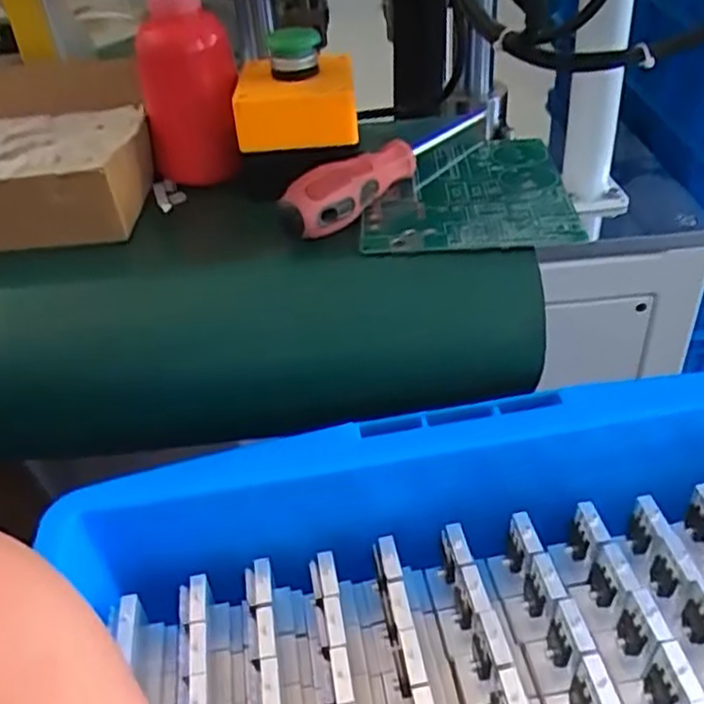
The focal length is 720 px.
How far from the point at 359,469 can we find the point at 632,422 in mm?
142

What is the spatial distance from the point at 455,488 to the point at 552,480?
0.169 ft

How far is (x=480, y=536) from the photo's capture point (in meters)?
0.374

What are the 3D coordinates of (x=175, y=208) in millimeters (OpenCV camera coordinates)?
(-113, -92, 463)

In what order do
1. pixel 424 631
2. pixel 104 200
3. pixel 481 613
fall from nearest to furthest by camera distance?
pixel 481 613 → pixel 424 631 → pixel 104 200

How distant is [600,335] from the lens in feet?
2.106

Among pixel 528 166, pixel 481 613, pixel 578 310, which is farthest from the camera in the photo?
pixel 578 310

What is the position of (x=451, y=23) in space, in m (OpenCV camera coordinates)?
(0.075, -0.250, 0.549)

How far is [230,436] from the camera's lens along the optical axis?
40.8 centimetres

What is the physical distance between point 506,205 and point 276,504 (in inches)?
8.52

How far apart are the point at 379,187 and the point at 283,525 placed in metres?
0.202

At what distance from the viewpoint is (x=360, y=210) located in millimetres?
412

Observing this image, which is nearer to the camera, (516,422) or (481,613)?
(481,613)

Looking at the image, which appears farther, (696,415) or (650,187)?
(650,187)

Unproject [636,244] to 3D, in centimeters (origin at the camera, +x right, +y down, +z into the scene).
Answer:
(22.8, -8.6, 57.9)

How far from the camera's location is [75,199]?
40.1 centimetres

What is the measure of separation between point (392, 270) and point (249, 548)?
0.533 ft

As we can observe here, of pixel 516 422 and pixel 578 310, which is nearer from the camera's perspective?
pixel 516 422

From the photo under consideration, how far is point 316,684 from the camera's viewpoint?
0.343 metres

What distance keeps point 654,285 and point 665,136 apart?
1.027ft

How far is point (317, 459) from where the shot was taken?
1.189ft

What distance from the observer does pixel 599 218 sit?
2.099 feet

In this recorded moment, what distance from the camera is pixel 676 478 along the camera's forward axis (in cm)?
38.7
